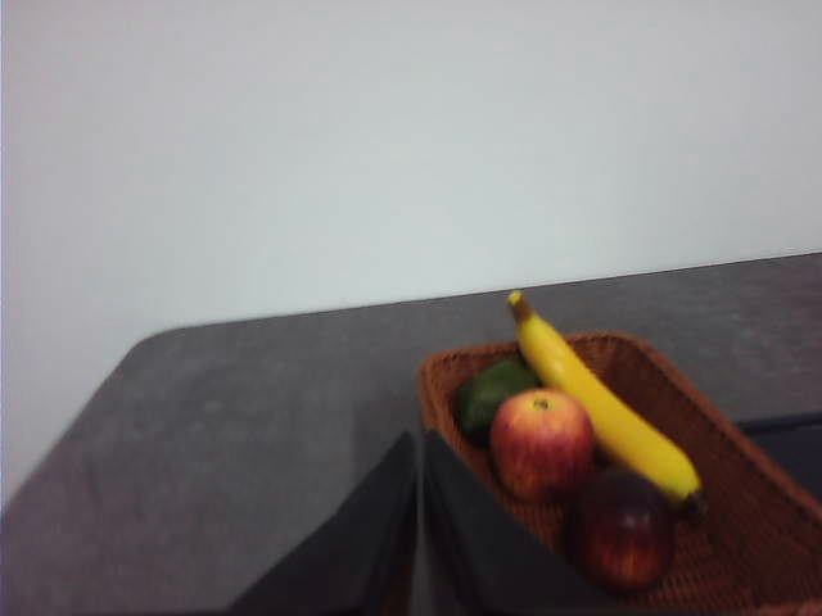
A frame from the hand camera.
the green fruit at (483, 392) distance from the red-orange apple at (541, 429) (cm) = 7.8
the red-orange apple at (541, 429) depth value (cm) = 37.4
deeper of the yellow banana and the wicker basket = yellow banana
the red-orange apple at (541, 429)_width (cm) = 6.7
